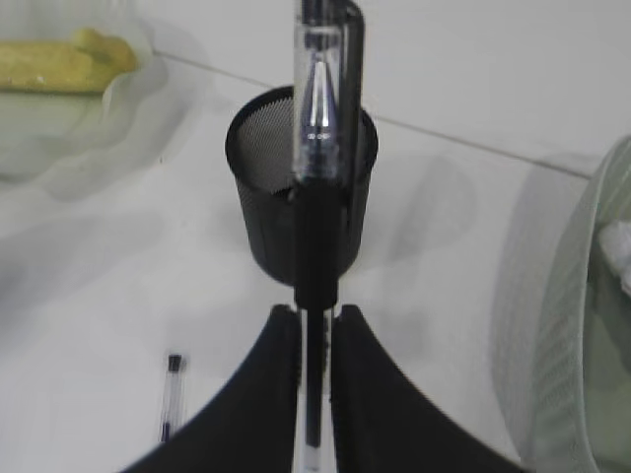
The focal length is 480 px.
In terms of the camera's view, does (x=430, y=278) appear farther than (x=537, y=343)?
Yes

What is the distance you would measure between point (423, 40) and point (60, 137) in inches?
13.07

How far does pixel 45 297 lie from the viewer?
1.069 feet

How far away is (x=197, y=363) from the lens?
30.0cm

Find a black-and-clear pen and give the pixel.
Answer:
(320,118)

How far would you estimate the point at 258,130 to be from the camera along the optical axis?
0.957 feet

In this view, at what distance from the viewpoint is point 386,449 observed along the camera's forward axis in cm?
6.3

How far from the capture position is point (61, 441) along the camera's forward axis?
10.91 inches

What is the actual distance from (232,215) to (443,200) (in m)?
0.16

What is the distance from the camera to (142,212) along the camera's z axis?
36.1cm

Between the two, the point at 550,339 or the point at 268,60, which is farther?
the point at 268,60

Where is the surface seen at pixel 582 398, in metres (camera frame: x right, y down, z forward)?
(0.106, 0.072, 0.195)

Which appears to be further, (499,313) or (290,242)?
(499,313)

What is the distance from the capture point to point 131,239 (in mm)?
348

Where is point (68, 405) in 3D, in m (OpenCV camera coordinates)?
(-0.147, 0.111, 0.288)

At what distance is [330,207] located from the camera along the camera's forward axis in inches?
3.70

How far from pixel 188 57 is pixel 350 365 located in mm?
424

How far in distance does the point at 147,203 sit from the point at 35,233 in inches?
3.16
